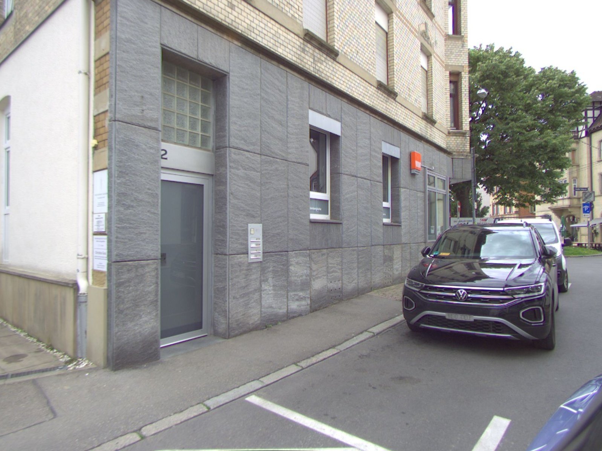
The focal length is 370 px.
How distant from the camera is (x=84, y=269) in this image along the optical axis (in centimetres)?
407

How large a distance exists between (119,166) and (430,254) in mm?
4727

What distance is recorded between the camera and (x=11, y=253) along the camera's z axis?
578 centimetres

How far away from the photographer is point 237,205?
5.15 metres

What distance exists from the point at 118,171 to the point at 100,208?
584mm

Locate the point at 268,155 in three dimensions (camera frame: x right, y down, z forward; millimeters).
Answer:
(-501, -1031, 5673)

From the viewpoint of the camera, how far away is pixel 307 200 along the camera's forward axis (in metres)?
6.49

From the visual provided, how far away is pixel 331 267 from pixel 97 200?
14.1 feet

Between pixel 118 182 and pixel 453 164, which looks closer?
pixel 118 182

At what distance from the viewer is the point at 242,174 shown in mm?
5242

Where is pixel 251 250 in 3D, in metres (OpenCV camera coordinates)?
(-0.71, 0.35, 5.34)

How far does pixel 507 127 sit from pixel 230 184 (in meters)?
20.3

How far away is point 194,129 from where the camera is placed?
4.96m

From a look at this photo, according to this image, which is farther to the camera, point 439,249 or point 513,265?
point 439,249

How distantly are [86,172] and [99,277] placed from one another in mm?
1170

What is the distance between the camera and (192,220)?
5035 millimetres

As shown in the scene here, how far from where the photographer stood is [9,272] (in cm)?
538

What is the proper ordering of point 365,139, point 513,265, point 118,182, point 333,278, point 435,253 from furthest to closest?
point 365,139
point 333,278
point 435,253
point 513,265
point 118,182

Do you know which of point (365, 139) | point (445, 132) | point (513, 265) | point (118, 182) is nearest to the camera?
point (118, 182)

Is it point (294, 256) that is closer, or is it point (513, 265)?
point (513, 265)

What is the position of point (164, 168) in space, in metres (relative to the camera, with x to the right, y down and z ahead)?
(-1.73, -0.69, 4.63)

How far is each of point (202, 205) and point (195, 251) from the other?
0.62 m

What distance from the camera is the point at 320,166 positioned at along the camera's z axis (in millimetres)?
7762
